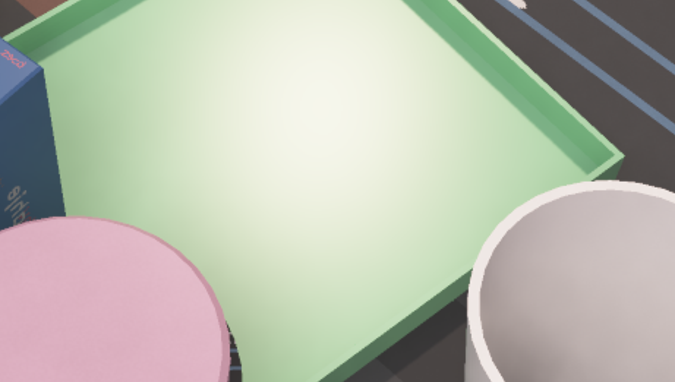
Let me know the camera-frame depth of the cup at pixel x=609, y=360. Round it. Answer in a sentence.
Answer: That's 47 cm.
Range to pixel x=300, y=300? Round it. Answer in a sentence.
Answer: The camera is 50 cm from pixel x=300, y=300.
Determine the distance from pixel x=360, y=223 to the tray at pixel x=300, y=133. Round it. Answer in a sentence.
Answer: The distance is about 4 cm.
